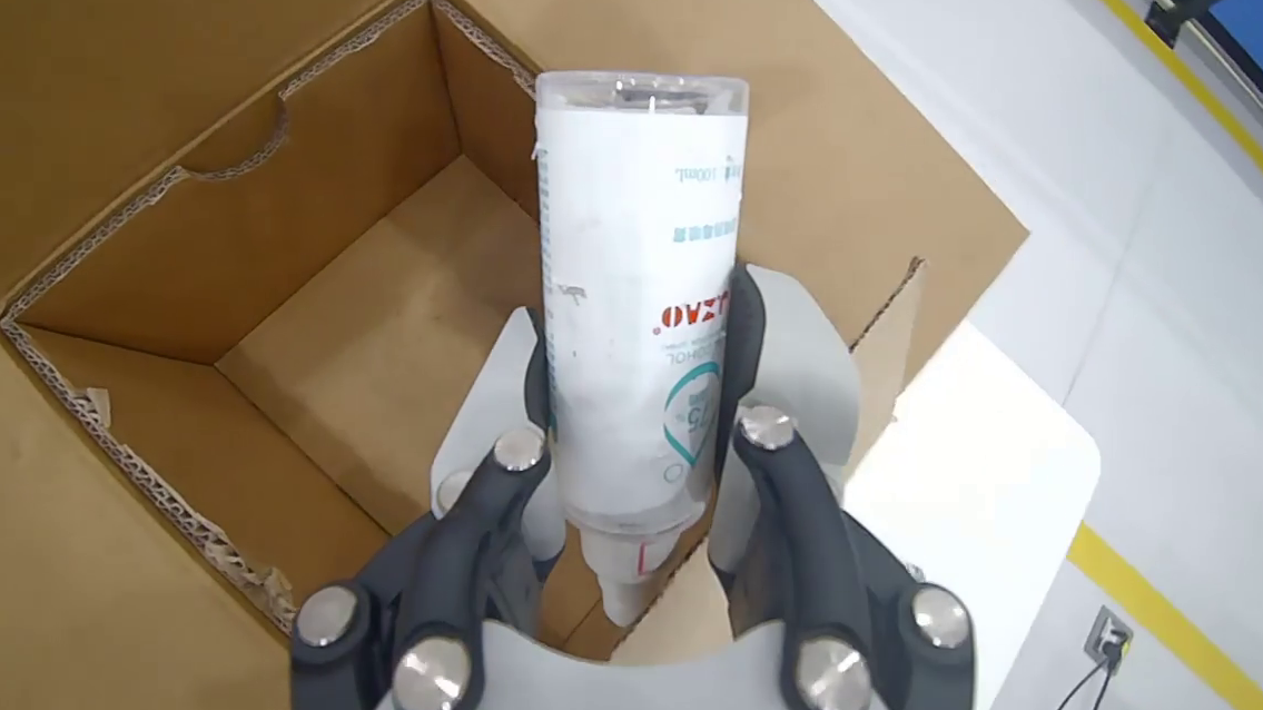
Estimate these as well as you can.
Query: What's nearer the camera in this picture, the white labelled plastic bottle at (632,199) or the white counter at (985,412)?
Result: The white labelled plastic bottle
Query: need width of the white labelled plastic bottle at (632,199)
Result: 3.6cm
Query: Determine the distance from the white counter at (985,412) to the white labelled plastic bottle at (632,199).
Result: 46.7cm
